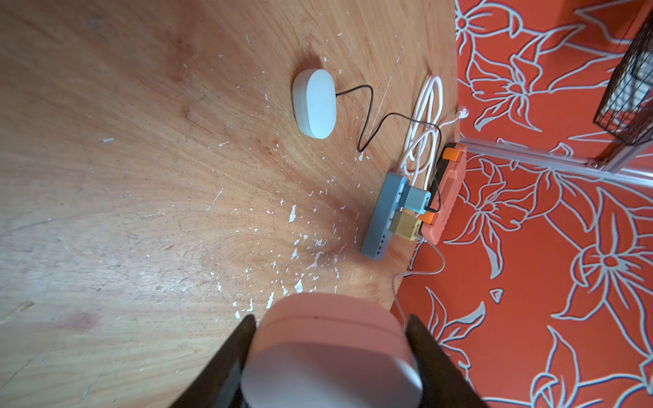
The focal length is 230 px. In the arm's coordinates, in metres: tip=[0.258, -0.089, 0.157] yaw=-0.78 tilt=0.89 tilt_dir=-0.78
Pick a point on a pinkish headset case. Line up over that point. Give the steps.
Pinkish headset case: pixel (329, 353)
Where the gripper would land: (186, 212)
Gap right in the picture ~ -0.018 m, ignoring height (the point only appears right of the landing spot because of the viewpoint)
Gap up in the picture ~ 0.019 m, ignoring height (the point only appears below the landing spot because of the viewpoint)
Picture right, in the arm's axes = (cos(yaw), sin(yaw)) = (cos(-0.78), sin(-0.78)) = (0.711, -0.703)
Picture up, in the arm's axes = (-sin(yaw), cos(yaw)) = (0.703, 0.711)
Move = gap right * picture right + gap up * picture up = -0.018 * (0.711, -0.703) + 0.019 * (0.703, 0.711) = (0.001, 0.026) m
Target = tip + move = (0.258, -0.089) + (0.001, 0.026) = (0.259, -0.063) m
Distance to move = sqrt(0.001**2 + 0.026**2) = 0.026 m
Lined up before the move (within 0.02 m)? 0.026 >= 0.02, so no
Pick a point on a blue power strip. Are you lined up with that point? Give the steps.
Blue power strip: pixel (383, 218)
Where the gripper would land: (186, 212)
Gap right in the picture ~ 0.293 m
Gap up in the picture ~ -0.136 m
Picture right, in the arm's axes = (cos(yaw), sin(yaw)) = (cos(-0.78), sin(-0.78)) = (0.711, -0.703)
Picture up, in the arm's axes = (-sin(yaw), cos(yaw)) = (0.703, 0.711)
Move = gap right * picture right + gap up * picture up = 0.293 * (0.711, -0.703) + (-0.136) * (0.703, 0.711) = (0.113, -0.303) m
Target = tip + move = (0.258, -0.089) + (0.113, -0.303) = (0.371, -0.392) m
Distance to move = sqrt(0.113**2 + (-0.303)**2) = 0.323 m
Lined up (within 0.02 m)? 0.323 >= 0.02, so no
